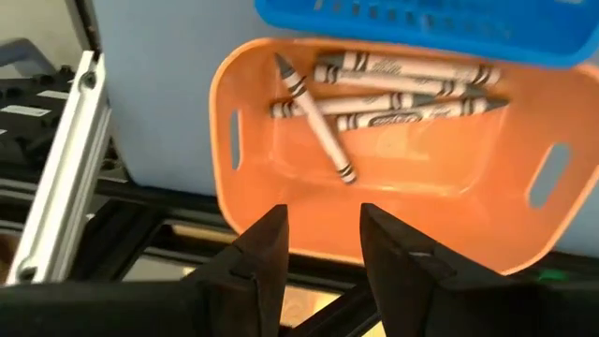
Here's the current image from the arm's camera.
| estimated depth of the orange basket at (524, 233) | 0.14 metres |
| the surface at (229, 181) observed depth | 0.15 metres |
| depth reading for the surface at (337, 104) | 0.17 metres |
| line length the orange basket at (524, 233) to the surface at (337, 104) | 0.11 metres |
| the surface at (148, 95) → the surface at (595, 236) length | 0.31 metres |
